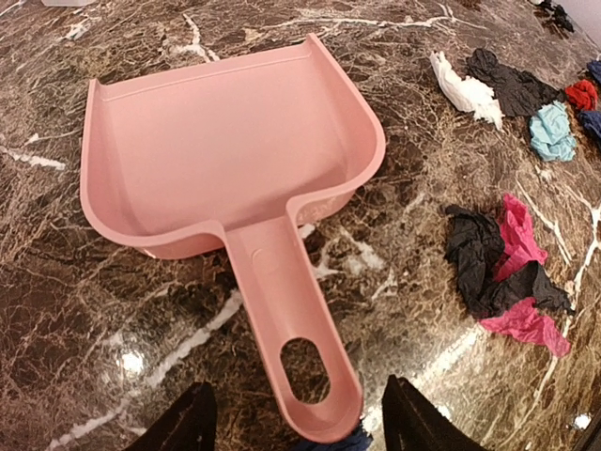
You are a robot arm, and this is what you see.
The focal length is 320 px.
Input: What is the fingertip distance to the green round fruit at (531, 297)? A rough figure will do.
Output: Can't see any green round fruit
Input: Distance, please: fingertips to the handle. A rough figure will do.
Output: 39 millimetres
Input: Does this frame include the pink dustpan? True or false?
Output: True
